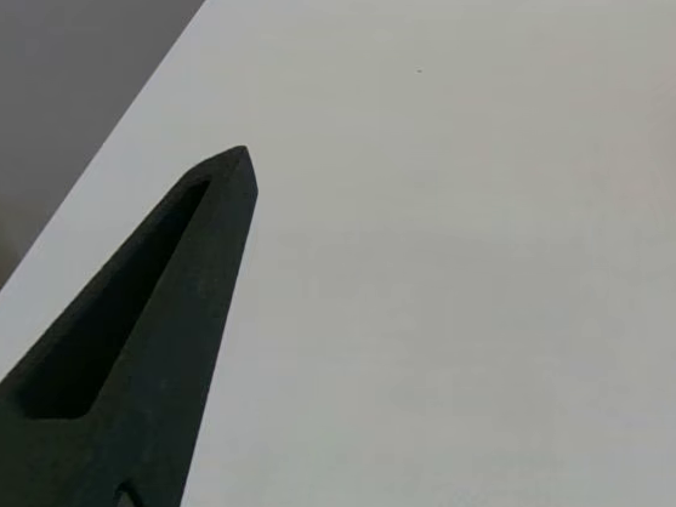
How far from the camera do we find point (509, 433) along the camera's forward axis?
0.316 m

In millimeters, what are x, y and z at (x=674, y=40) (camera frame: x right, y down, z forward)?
(240, -153, 520)

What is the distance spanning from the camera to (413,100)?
1.628ft

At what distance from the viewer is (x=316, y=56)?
54.3 cm

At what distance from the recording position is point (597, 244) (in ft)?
1.267

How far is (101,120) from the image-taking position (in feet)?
3.106

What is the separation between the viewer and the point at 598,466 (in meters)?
0.299

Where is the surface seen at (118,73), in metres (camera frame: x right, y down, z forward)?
(-0.228, -0.194, 0.890)

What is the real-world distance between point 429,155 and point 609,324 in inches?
6.14

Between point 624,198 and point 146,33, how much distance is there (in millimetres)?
590

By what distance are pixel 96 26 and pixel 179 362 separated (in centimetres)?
82.3

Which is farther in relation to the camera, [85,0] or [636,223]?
[85,0]

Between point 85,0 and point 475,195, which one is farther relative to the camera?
point 85,0

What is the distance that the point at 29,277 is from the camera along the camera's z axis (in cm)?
41.4

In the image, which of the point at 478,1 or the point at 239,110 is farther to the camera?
the point at 478,1

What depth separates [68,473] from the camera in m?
0.075

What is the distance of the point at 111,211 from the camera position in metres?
0.445

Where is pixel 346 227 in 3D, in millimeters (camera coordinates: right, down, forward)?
(6, -14, 417)

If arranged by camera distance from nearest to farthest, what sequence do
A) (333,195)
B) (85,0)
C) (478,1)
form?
(333,195) < (478,1) < (85,0)

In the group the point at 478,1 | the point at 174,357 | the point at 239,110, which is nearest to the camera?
the point at 174,357

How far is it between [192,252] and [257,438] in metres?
0.243

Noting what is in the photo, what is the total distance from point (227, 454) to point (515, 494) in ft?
0.374

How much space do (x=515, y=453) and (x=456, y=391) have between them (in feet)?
0.125
